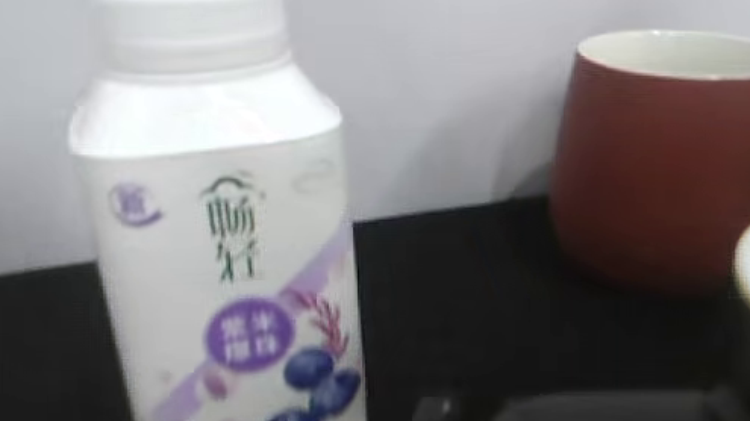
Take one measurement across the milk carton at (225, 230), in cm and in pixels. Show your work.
Real size ≈ 5.3 cm
Opposite edges: (97, 261), (347, 202)
Size in the image = √((347 − 97)² + (261 − 202)²) = 257 px
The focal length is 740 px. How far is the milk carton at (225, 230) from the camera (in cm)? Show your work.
Depth = focal length × real size / size in the image = 740 × 5.3 / 257 = 15.3 cm
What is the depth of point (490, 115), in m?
0.339
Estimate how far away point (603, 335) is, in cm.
24.8
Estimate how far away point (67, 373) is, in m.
0.229
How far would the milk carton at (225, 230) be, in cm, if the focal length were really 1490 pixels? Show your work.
Depth = focal length × real size / size in the image = 1490 × 5.3 / 257 = 30.7 cm
